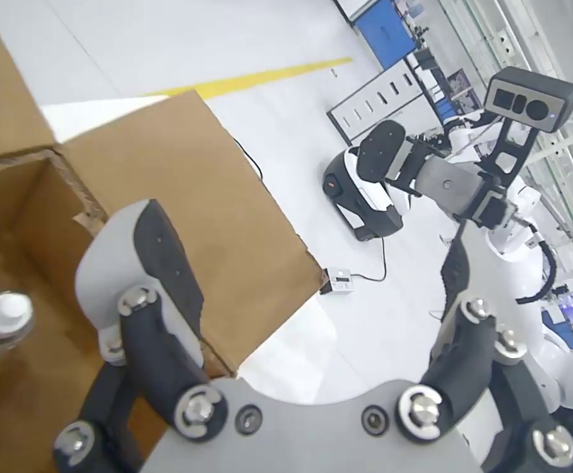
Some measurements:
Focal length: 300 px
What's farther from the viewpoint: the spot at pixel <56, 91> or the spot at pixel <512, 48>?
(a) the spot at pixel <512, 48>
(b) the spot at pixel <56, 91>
(a) the spot at pixel <512, 48>
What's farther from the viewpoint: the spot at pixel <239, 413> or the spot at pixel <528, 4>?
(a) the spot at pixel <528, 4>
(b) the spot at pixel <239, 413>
(a) the spot at pixel <528, 4>
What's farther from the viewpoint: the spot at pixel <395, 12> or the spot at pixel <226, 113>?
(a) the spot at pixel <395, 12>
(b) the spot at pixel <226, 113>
(a) the spot at pixel <395, 12>
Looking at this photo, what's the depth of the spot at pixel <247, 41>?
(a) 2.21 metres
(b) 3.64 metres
(a) 2.21 metres
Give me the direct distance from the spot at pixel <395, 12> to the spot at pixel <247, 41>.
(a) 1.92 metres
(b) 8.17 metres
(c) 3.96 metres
(c) 3.96 metres
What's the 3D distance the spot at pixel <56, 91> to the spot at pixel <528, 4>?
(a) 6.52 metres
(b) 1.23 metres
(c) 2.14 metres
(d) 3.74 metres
(a) 6.52 metres
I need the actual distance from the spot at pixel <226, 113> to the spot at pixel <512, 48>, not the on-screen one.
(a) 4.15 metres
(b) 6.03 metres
(b) 6.03 metres
